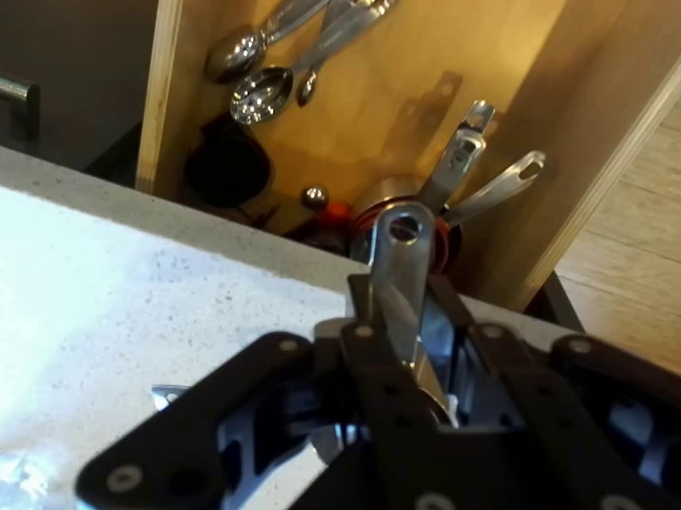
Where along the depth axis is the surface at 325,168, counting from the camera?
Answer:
401 millimeters
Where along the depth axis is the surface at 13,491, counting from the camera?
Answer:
360 millimeters
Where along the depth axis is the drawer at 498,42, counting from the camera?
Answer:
347 millimeters
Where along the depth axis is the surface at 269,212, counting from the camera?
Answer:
422 millimeters
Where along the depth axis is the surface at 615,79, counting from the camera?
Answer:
316 millimeters
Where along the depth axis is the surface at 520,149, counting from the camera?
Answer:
383 millimeters
